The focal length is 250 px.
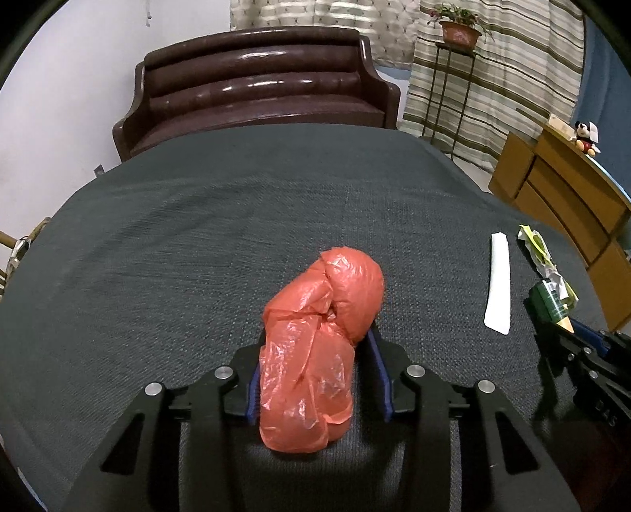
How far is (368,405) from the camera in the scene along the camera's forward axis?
0.104 m

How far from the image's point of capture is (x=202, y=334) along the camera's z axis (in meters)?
0.126

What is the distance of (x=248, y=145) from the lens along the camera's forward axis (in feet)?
1.107

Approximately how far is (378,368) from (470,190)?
0.329 metres

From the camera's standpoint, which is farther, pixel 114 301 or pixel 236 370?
pixel 114 301

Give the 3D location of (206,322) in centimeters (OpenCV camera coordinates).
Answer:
(-6.5, 3.9, 13.2)

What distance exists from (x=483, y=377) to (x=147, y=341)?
0.207 metres

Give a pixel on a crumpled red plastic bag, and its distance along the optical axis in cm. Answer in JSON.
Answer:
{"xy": [321, 340], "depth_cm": 8.9}

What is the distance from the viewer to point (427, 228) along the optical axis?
0.624 feet

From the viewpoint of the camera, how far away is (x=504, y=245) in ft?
0.544

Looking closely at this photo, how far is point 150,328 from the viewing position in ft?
0.411

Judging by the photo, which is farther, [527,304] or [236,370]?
[527,304]

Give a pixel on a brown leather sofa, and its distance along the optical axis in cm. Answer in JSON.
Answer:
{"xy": [256, 90], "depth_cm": 143.5}

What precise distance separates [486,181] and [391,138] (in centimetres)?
162.7

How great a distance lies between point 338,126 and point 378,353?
0.408m

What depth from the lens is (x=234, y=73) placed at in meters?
1.374

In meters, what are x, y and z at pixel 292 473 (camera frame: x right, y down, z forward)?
(-0.012, 0.101, 0.079)

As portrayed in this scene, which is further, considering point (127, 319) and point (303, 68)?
point (303, 68)

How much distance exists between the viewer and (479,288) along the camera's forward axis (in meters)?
0.150
